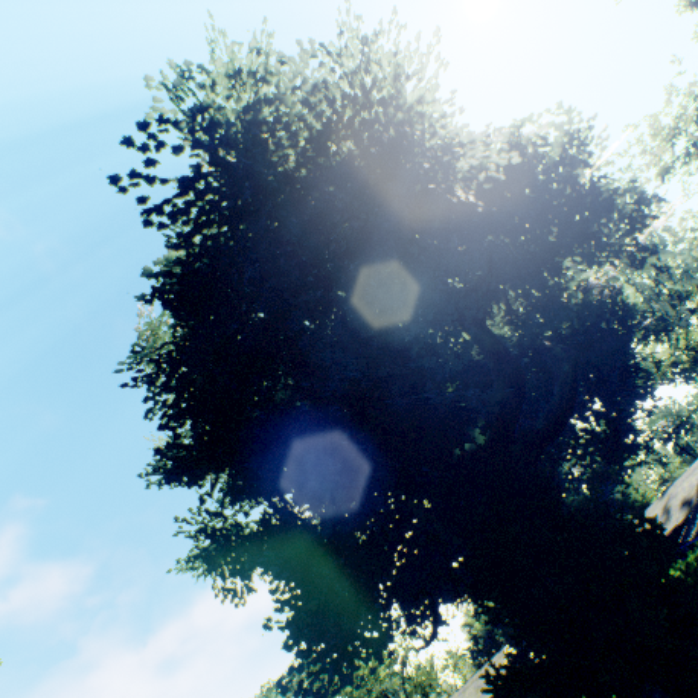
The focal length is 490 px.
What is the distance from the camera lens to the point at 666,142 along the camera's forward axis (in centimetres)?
2786

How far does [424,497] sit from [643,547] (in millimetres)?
8325

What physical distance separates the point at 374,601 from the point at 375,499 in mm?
3591

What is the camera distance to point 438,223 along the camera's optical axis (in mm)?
15579

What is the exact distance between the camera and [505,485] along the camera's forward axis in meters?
17.1

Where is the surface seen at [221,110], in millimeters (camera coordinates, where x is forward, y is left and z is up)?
(12842, 3245, 6071)

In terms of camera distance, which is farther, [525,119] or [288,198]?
[525,119]

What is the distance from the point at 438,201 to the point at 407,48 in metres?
6.33

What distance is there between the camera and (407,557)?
764 inches

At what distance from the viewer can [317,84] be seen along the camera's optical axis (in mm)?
16066

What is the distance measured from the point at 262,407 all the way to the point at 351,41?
13793 mm

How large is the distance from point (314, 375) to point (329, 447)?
2.97 m

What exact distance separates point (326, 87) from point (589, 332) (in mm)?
17263

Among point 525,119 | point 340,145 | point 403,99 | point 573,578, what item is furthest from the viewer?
point 525,119

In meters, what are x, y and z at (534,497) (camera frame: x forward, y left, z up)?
(17.43, -6.76, -5.44)

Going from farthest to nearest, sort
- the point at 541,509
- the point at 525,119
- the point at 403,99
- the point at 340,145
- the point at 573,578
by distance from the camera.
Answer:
the point at 525,119
the point at 541,509
the point at 573,578
the point at 340,145
the point at 403,99

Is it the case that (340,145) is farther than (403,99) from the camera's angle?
Yes

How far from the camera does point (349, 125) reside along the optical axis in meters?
11.6

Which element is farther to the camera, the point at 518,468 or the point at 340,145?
the point at 518,468

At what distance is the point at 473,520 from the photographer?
19.4 meters

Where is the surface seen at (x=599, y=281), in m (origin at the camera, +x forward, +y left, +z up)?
(25.10, -12.95, 3.48)

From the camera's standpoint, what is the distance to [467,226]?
1956 centimetres

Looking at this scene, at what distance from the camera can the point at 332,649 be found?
70.3 ft
